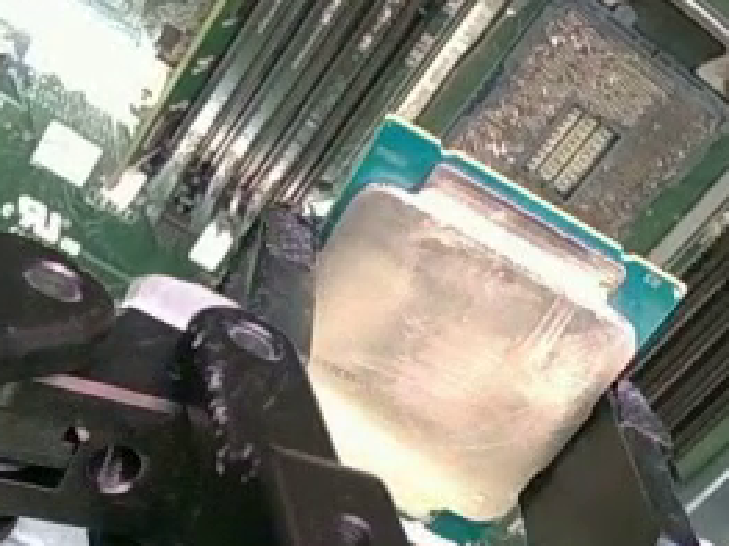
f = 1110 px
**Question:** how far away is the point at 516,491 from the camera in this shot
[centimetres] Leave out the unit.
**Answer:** 15.2

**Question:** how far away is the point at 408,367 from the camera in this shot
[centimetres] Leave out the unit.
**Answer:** 14.4

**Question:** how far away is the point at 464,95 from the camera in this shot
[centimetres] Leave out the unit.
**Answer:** 25.2

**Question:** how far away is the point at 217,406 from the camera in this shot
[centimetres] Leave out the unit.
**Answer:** 9.9

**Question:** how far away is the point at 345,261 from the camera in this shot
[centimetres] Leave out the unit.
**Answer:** 13.9

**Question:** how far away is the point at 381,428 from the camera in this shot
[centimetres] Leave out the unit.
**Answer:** 14.8

